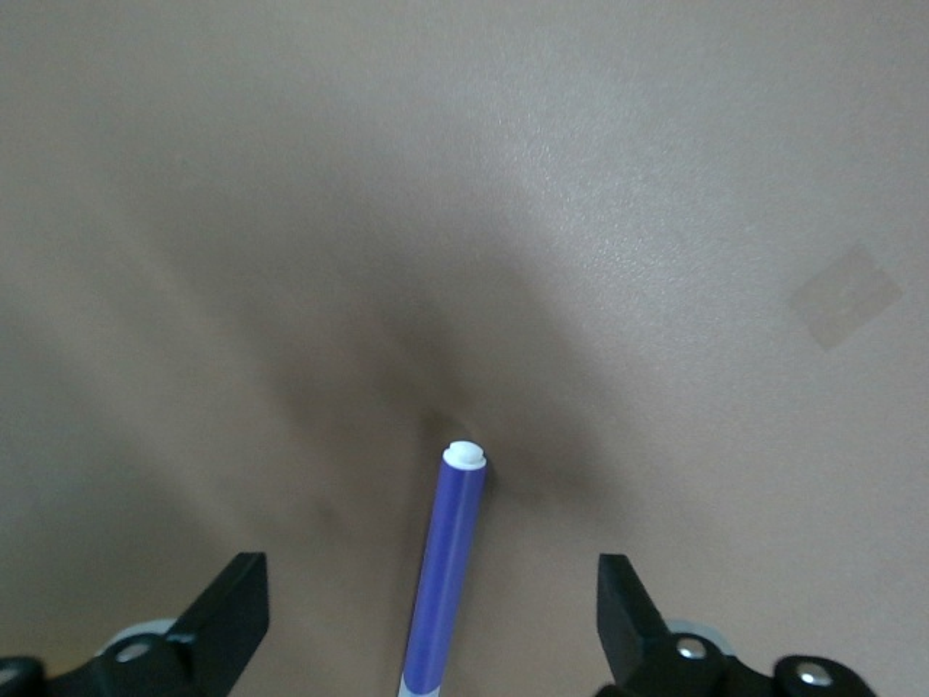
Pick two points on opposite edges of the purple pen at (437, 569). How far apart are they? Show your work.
Real size ≈ 1.6 cm
Edge pixels: (422, 566), (465, 575)
Size in pixels = √((465 − 422)² + (575 − 566)²) = 44 px
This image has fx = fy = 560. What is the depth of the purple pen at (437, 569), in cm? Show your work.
Distance = focal length × real size / size in pixels = 560 × 1.6 / 44 = 20.4 cm
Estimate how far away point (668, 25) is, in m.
0.166
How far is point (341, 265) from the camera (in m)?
0.189
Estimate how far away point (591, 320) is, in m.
0.186
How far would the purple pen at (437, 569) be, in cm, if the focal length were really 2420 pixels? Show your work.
Distance = focal length × real size / size in pixels = 2420 × 1.6 / 44 = 88.0 cm
